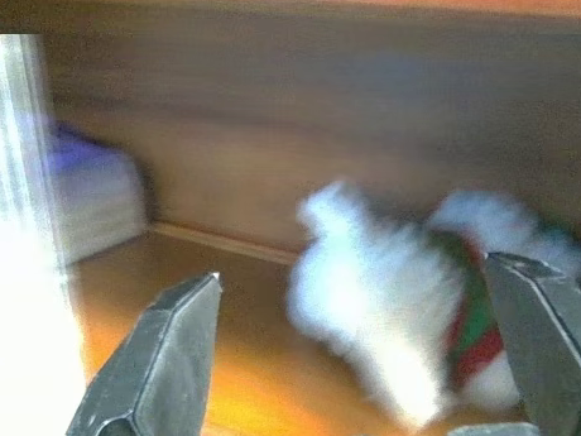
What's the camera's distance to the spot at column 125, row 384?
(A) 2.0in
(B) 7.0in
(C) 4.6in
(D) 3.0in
(D)
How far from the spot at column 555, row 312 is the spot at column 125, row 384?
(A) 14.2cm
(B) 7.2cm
(B)
